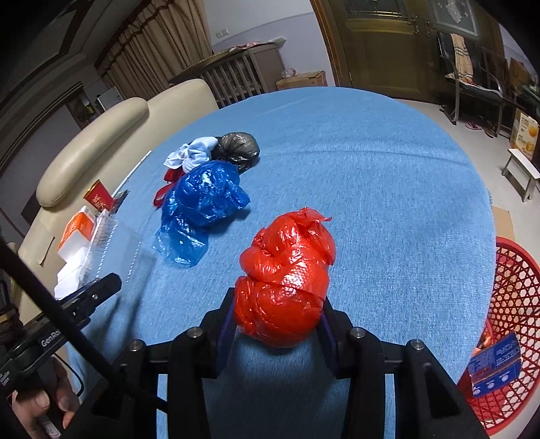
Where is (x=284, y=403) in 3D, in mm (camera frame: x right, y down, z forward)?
(7, 108, 104)

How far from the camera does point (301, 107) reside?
387 millimetres

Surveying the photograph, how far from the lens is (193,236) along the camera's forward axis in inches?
8.09

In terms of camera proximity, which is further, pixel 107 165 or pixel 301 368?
pixel 107 165

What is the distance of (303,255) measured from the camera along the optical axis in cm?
9.8

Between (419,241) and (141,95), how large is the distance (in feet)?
14.560

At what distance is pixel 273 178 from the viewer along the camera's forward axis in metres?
0.250

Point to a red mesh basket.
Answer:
[506, 304]

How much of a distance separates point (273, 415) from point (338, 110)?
45.0 cm

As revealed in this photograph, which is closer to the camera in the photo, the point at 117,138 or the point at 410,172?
the point at 410,172

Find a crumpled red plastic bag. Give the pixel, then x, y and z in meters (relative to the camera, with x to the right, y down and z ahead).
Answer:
(287, 277), at (0.006, 0.018, 0.092)

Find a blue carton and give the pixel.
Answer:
(494,365)

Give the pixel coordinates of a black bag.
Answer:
(238, 150)

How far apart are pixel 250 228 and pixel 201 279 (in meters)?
0.070

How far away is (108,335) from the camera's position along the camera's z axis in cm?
18.0

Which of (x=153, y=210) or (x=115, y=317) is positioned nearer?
(x=115, y=317)

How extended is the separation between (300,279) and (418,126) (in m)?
0.333

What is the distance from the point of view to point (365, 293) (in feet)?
0.441

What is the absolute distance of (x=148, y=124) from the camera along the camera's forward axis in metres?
0.593

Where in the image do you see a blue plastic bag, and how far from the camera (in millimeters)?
(203, 203), 186 millimeters

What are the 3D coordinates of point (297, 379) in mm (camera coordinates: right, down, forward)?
(16, 93, 113)

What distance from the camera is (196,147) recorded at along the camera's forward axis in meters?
0.247
